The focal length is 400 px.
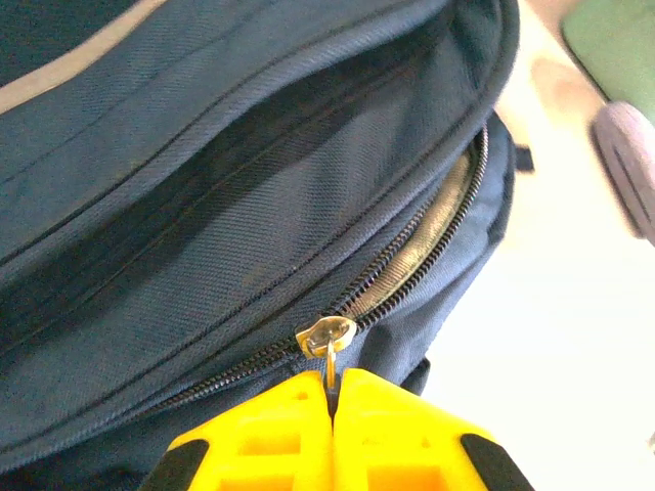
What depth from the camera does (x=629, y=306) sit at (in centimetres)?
35.2

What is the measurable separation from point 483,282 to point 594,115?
0.242 m

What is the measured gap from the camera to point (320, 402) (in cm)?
7.6

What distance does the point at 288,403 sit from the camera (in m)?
0.076

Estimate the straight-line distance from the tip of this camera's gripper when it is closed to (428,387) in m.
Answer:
0.196

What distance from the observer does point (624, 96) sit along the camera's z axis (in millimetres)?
407

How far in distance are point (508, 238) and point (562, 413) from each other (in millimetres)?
137

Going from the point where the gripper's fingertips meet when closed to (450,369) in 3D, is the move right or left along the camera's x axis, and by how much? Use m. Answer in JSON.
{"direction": "right", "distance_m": 0.083}

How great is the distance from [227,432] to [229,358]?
0.033 metres

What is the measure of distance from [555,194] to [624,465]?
0.723 feet

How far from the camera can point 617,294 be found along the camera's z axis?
1.148 feet

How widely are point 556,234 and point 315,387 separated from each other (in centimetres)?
33.1

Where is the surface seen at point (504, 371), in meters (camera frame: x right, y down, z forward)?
(0.128, 0.092, 0.291)

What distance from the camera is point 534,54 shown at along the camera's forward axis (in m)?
0.398

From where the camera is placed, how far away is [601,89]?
1.376 feet

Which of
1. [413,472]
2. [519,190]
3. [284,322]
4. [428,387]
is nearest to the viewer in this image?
[413,472]

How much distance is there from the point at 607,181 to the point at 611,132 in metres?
0.046

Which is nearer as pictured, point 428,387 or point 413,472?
point 413,472

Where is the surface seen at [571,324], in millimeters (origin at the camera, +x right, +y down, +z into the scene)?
(197, 65, 323)

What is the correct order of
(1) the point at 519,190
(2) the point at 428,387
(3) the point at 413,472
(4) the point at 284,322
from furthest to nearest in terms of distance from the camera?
(1) the point at 519,190 > (2) the point at 428,387 > (4) the point at 284,322 > (3) the point at 413,472

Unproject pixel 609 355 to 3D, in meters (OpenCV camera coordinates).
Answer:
(0.232, 0.091, 0.329)

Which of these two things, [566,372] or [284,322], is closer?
[284,322]

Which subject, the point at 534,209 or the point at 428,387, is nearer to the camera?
the point at 428,387

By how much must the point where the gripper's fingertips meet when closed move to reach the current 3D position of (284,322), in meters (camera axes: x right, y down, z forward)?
(-0.012, -0.016, 0.006)

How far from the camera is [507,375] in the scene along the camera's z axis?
0.291m

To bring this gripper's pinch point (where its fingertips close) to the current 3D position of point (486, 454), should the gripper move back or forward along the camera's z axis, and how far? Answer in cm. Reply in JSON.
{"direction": "back", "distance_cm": 3.5}

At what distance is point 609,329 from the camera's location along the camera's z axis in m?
0.336
